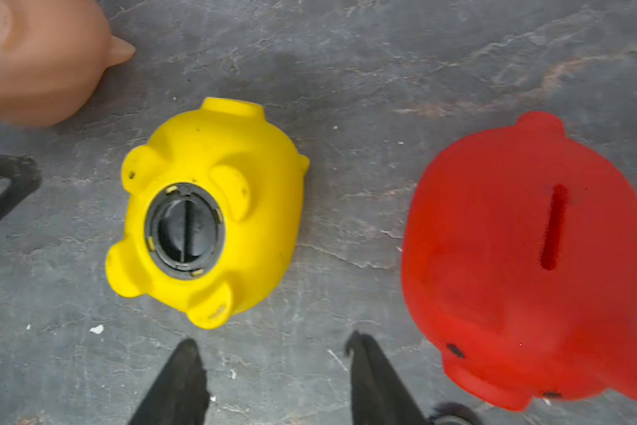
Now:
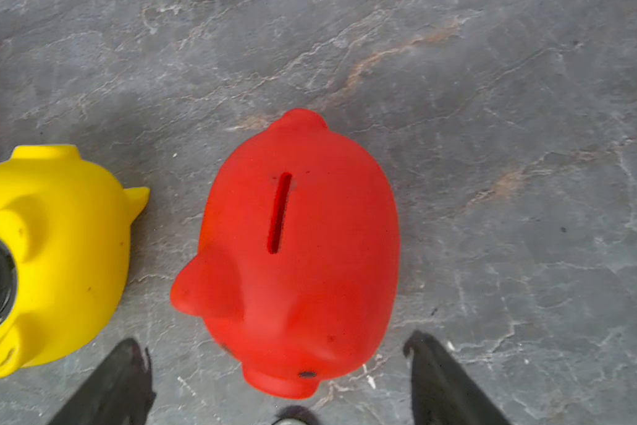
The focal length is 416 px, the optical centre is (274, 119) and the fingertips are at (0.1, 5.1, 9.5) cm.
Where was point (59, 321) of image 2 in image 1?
[254, 282]
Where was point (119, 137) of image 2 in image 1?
[274, 98]
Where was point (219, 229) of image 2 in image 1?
[463, 228]
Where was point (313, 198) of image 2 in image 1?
[590, 218]
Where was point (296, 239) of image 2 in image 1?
[576, 260]
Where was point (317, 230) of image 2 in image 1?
[591, 252]
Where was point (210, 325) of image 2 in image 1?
[440, 322]
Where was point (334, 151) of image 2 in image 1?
[593, 166]
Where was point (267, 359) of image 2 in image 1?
[513, 371]
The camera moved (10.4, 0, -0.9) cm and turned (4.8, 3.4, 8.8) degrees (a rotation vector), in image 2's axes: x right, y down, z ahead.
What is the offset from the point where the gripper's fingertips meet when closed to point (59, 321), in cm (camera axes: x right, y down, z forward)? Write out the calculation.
Match in image 1: (254, 282)
Lens distortion: small
With the camera's turn undone = (254, 282) rotated by (-4.8, -3.4, -8.8) degrees = (257, 327)
Parallax in x = 257 - 59 = 198 px
Pixels from centre = 257 - 274 = -17 px
Depth = (focal length * move right - pixels from centre * move ahead) / parallax = (416 * 10.4 - (-17) * (-0.9)) / 198 = (4326.4 - 15.3) / 198 = 4311.1 / 198 = 21.8 cm
Right of the camera: about -11.3 cm
Down from the camera: about 9.9 cm
Offset = (right, down, depth) - fingertips = (-11.3, 9.9, 21.8) - (0.1, 5.1, 9.5) = (-11.4, 4.8, 12.3) cm
Would the fingertips close on that exact spot? no
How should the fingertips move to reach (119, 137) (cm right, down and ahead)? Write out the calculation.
Match in image 1: (274, 98)
Lens distortion: small
With the camera's turn undone = (274, 98) rotated by (-4.8, -3.4, -8.8) degrees = (249, 135)
Parallax in x = 249 - 119 = 130 px
Pixels from centre = 249 - 274 = -25 px
Depth = (focal length * move right - pixels from centre * move ahead) / parallax = (416 * 10.4 - (-25) * (-0.9)) / 130 = (4326.4 - 22.5) / 130 = 4303.9 / 130 = 33.1 cm
Right of the camera = (x - centre x) * depth / focal length = (119 - 274) * 33.1 / 416 = -12.3 cm
Down from the camera = (y - centre y) * depth / focal length = (137 - 119) * 33.1 / 416 = 1.4 cm
Offset = (right, down, depth) - fingertips = (-12.3, 1.4, 33.1) - (0.1, 5.1, 9.5) = (-12.4, -3.7, 23.6) cm
Would the fingertips close on that exact spot? no
